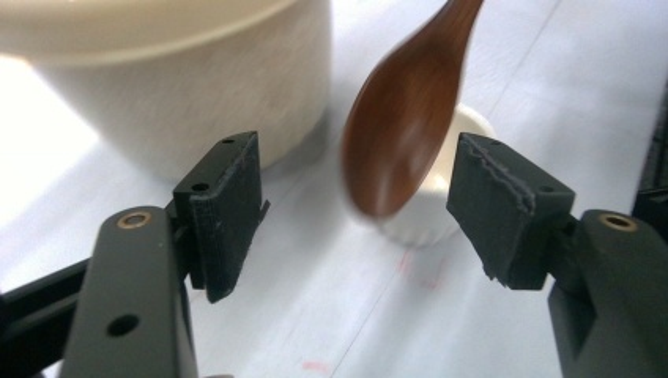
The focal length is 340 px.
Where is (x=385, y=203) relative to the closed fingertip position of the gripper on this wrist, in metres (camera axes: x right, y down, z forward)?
(0.017, 0.011, 0.040)

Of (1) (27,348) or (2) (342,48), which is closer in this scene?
(1) (27,348)

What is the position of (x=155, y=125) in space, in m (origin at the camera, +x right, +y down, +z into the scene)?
(-0.088, -0.032, 0.168)

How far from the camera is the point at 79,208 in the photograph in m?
0.248

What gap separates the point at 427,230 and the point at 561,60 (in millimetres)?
237

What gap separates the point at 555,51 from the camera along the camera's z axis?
12.42 inches

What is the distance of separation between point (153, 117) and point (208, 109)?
0.084 feet

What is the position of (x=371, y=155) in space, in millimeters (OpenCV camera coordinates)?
(15, -14, 138)

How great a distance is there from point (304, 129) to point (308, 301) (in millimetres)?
112

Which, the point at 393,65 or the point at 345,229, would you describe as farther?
the point at 345,229

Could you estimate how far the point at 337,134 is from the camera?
0.272m

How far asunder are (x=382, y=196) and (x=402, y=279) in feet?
0.282

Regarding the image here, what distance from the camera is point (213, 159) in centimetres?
9.4

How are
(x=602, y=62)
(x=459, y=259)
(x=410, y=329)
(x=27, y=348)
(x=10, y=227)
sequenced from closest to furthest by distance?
1. (x=27, y=348)
2. (x=410, y=329)
3. (x=459, y=259)
4. (x=10, y=227)
5. (x=602, y=62)

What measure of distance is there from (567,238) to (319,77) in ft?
0.582

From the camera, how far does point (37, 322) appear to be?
6.2 cm

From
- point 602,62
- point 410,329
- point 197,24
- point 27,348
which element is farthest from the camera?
point 602,62

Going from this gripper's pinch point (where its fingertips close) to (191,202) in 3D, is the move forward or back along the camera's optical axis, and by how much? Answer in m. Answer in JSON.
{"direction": "back", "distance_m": 0.031}

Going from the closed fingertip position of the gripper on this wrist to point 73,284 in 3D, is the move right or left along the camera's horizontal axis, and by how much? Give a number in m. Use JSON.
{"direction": "left", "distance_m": 0.058}

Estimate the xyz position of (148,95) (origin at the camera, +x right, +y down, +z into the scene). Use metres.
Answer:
(-0.082, -0.042, 0.150)

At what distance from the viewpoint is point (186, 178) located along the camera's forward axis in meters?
0.084

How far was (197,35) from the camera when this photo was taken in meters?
0.126

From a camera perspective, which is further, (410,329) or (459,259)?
(459,259)

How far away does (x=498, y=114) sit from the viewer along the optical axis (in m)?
0.276

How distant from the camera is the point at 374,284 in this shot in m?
0.209

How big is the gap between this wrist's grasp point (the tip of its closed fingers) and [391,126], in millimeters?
36

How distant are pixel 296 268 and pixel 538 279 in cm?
15.4
